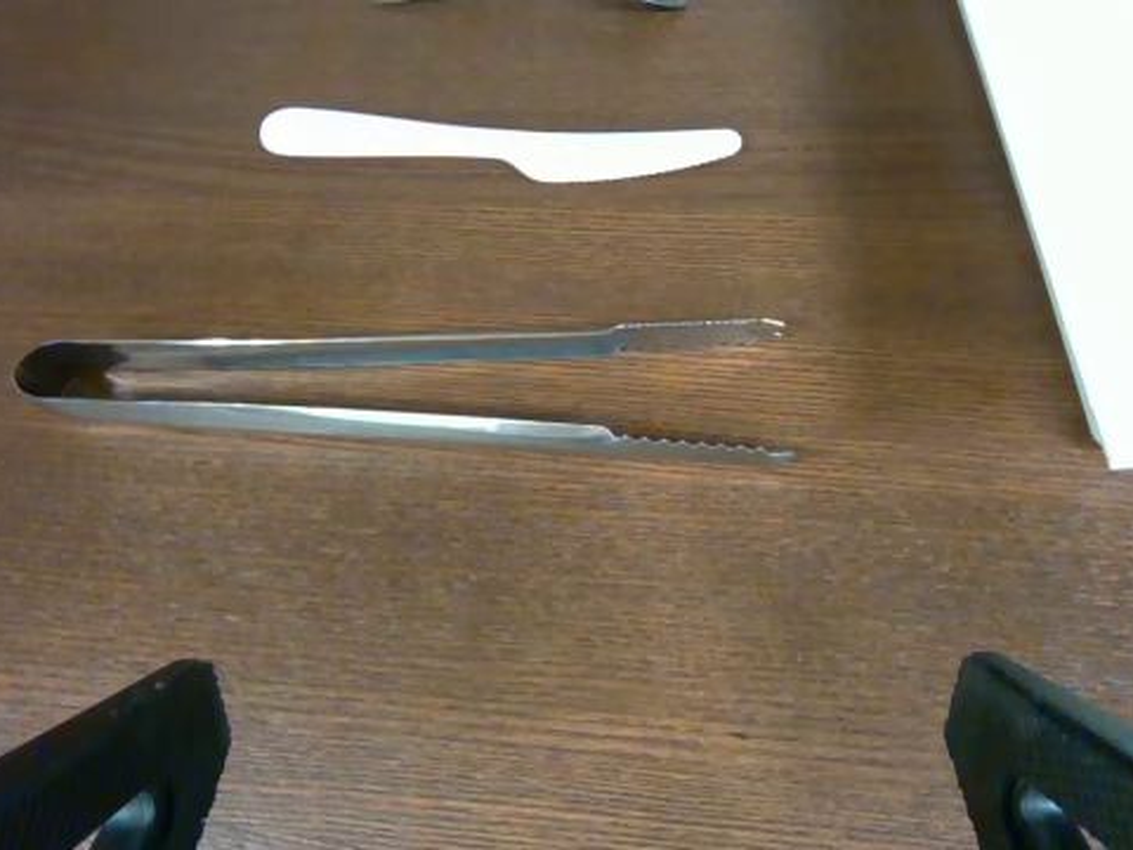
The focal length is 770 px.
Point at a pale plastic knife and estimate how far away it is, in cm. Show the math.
Location: (560, 157)
Opposite edges: (260, 136), (717, 159)
Span in pixels = sqrt((717 - 260)^2 + (159 - 136)^2) = 458 px
True span: about 17.1 cm
Depth = focal length * true span / span in pixels = 770 * 17.1 / 458 = 28.7 cm
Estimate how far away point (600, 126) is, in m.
0.27
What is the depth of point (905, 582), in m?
0.19
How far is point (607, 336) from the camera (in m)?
0.23
